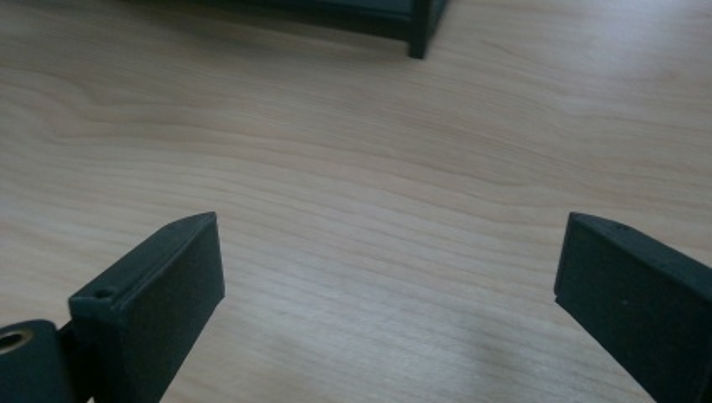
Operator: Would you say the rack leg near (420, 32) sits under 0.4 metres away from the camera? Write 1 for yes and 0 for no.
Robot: 1
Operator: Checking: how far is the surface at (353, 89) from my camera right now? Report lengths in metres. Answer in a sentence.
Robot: The distance from the camera to the surface at (353, 89) is 0.190 metres.
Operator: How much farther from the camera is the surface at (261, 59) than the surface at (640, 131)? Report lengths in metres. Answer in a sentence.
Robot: The extra depth of the surface at (261, 59) over the surface at (640, 131) is 0.042 metres.
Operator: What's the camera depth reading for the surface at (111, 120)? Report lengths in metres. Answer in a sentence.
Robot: From the lens, the surface at (111, 120) is about 0.187 metres away.
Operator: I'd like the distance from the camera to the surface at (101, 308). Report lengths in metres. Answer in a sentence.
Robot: The surface at (101, 308) appears at a camera distance of 0.054 metres.
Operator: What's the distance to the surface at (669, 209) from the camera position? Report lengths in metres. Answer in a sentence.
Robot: The surface at (669, 209) lies at roughly 0.143 metres from the camera.
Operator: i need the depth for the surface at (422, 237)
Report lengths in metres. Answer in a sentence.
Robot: In this image, the depth of the surface at (422, 237) is roughly 0.143 metres.
